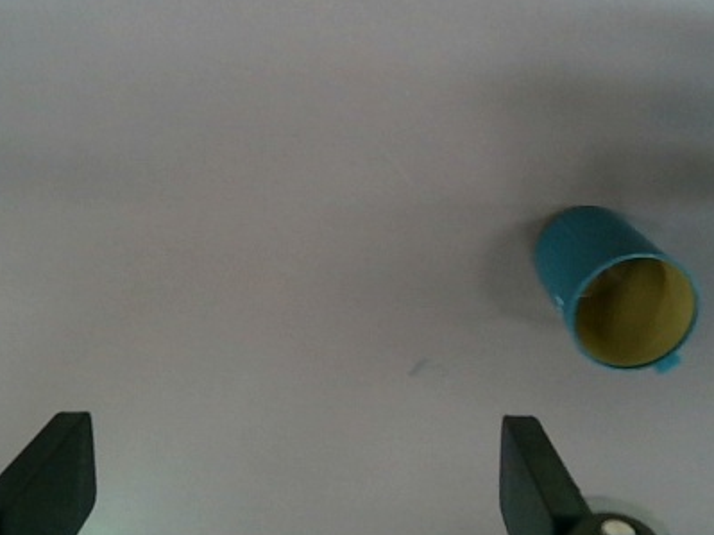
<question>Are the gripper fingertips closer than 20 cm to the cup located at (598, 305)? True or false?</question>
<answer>false</answer>
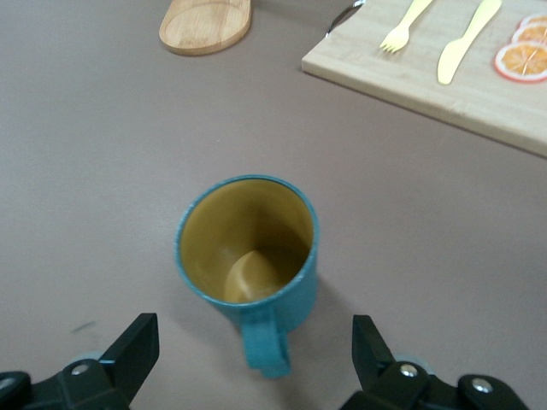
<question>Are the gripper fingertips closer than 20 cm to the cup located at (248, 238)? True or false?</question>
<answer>true</answer>
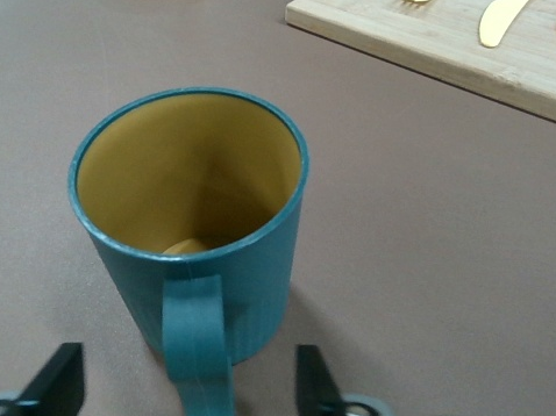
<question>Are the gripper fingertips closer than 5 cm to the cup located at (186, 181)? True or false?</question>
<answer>false</answer>
